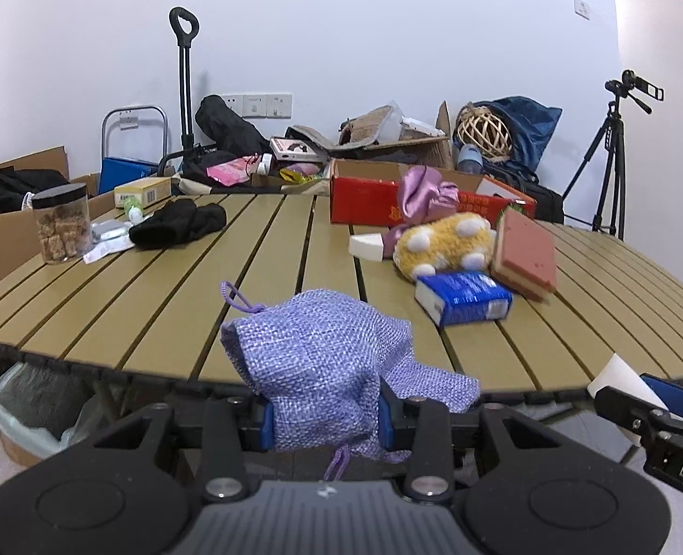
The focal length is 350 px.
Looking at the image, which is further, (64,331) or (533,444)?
(64,331)

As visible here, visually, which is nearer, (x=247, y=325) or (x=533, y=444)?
(x=533, y=444)

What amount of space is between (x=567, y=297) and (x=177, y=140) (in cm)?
129.2

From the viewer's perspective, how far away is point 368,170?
711 millimetres

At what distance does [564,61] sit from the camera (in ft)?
3.398

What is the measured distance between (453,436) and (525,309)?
0.282m

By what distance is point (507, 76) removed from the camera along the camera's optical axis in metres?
1.086

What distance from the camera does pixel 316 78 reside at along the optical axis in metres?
1.102

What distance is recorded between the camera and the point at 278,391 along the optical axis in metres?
0.110

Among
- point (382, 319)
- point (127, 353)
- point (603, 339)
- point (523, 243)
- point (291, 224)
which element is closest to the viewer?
point (382, 319)

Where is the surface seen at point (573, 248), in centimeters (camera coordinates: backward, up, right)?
(-54.7, 5.9, 42.8)

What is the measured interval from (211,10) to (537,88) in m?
1.278

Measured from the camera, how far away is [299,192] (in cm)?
73.8

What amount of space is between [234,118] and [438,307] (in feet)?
3.425

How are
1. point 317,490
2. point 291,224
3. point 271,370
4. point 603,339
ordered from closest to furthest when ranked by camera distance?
point 317,490 < point 271,370 < point 603,339 < point 291,224

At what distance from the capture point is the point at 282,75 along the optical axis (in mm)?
1090

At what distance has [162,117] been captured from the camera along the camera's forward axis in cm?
109.9

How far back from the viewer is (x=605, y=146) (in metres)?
0.953

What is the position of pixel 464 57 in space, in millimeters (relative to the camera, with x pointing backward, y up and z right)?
(-1063, 819, 458)

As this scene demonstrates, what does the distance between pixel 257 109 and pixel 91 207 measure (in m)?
0.711

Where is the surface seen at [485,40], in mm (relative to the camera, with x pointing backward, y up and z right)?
(-1026, 904, 550)

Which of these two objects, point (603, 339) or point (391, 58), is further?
point (391, 58)

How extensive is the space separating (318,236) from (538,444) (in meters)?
0.422
